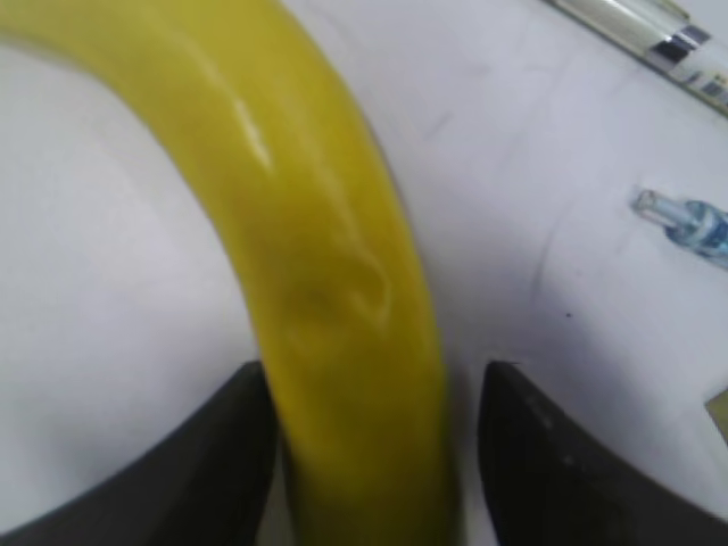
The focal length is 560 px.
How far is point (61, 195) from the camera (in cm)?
12.1
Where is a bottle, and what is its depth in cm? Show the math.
Pixel: (696, 226)
Endpoints: (677, 243), (697, 201)
Apparent size = √((697 - 677)² + (243 - 201)²) = 47 px
Real size ≈ 1.0 cm
Depth = focal length · real size / apparent size = 560 · 1.0 / 47 = 11.9 cm
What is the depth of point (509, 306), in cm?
13.0
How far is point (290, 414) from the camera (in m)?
0.10
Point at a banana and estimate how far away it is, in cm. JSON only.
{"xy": [258, 124], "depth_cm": 9.6}
